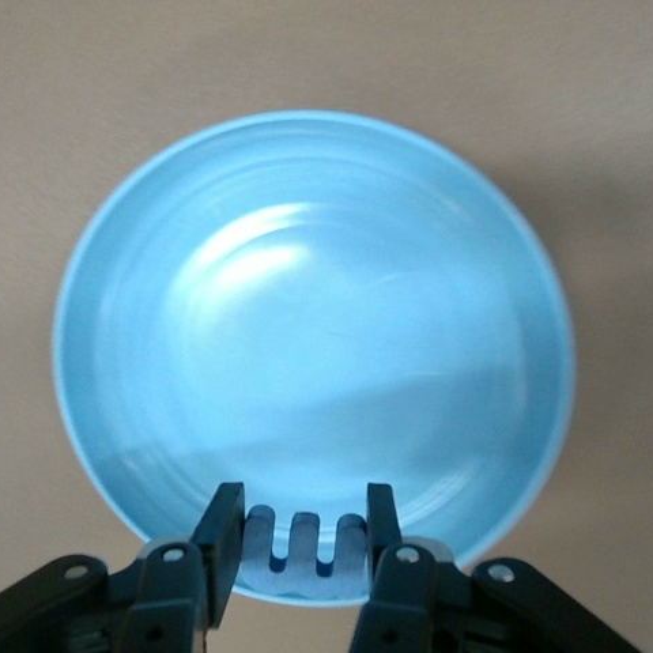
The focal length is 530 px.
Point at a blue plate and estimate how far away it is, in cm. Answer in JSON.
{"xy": [309, 309], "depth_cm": 21.7}
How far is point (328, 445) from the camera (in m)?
0.229
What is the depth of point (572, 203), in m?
0.206
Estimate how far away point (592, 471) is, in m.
0.231
